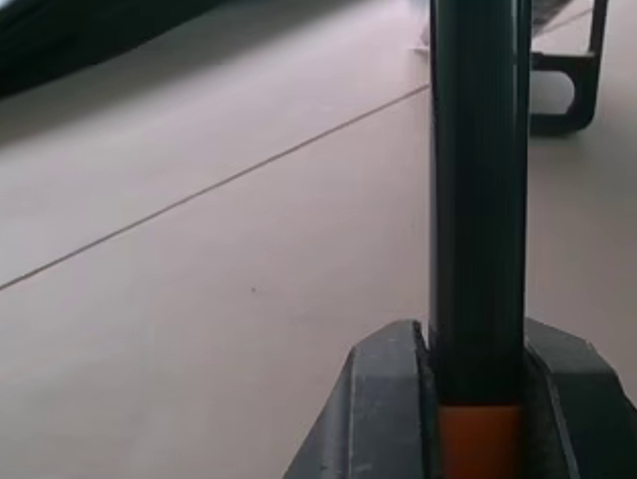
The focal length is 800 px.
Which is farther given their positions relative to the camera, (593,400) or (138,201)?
(138,201)

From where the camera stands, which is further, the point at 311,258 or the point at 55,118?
the point at 55,118

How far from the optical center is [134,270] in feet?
0.878

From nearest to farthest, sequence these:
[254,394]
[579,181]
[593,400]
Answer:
[593,400] → [254,394] → [579,181]

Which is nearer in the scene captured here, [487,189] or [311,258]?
[487,189]

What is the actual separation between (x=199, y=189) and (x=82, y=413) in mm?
119

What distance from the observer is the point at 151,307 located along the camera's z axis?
9.95 inches

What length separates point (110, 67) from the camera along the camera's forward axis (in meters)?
0.396

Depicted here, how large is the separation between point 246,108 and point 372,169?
7.3cm

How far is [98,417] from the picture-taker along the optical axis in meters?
0.213

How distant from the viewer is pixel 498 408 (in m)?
0.079

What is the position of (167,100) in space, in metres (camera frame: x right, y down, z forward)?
(-0.067, -0.063, 0.374)

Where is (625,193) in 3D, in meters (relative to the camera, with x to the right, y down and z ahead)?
(0.129, -0.020, 0.330)

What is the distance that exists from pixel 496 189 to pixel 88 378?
0.173 meters

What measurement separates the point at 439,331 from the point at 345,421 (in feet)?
0.044

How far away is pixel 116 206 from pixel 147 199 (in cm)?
1.1

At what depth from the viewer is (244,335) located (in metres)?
0.243

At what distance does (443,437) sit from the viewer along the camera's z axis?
79mm

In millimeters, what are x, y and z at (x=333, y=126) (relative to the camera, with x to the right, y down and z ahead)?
(8, -50, 362)

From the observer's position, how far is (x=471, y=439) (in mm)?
79

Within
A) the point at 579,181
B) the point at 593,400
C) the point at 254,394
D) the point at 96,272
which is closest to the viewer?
the point at 593,400

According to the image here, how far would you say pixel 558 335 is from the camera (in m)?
0.087

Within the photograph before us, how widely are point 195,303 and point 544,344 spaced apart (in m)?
0.182
